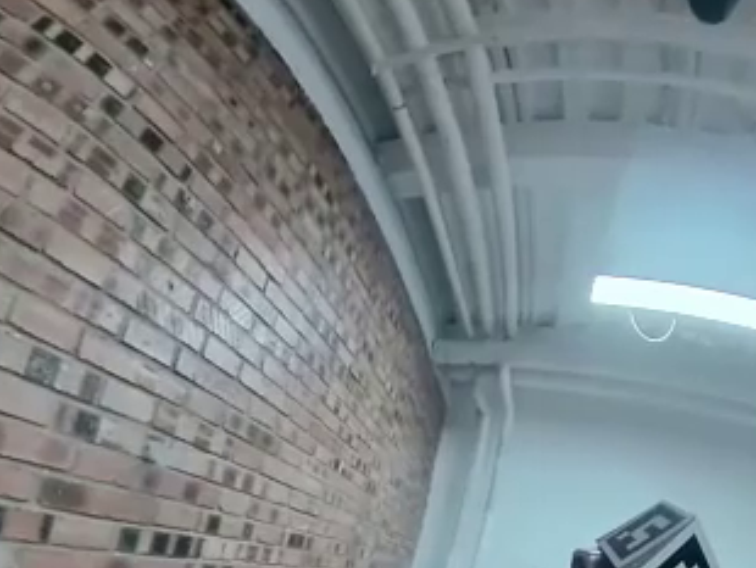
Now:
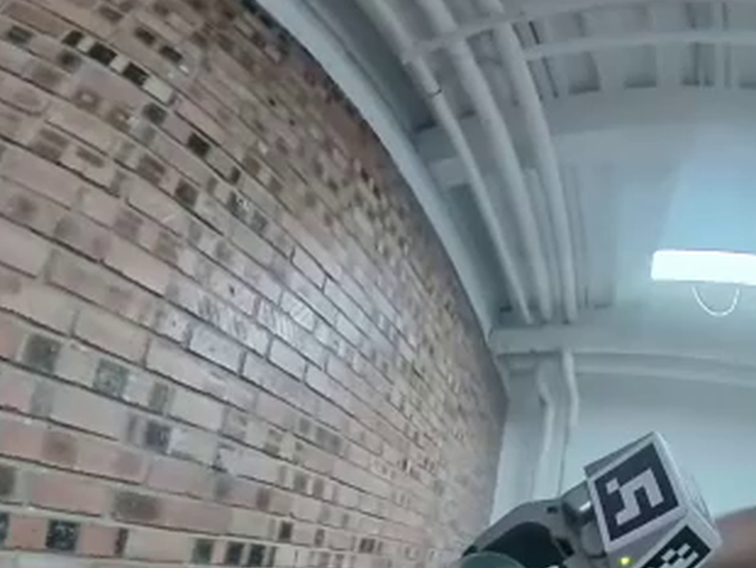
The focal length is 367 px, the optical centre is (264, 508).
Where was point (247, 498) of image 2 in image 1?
[175, 490]
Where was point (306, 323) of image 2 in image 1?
[243, 322]
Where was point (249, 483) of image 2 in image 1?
[178, 476]
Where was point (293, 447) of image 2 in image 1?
[224, 442]
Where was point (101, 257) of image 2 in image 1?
[42, 246]
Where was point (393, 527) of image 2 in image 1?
[323, 525]
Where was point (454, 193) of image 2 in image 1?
[408, 205]
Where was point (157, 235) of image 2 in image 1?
[100, 227]
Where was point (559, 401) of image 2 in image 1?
[495, 412]
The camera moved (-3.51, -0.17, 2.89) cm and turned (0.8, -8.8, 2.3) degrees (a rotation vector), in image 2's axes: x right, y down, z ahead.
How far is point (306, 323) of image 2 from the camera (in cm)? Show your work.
Same point in image 1: (243, 322)
Lens distortion: too large to triangulate
Depth by eye ≈ 77.6 cm
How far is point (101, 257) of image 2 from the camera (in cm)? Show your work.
Same point in image 1: (42, 246)
Lens distortion: too large to triangulate
Depth by eye ≈ 45.1 cm
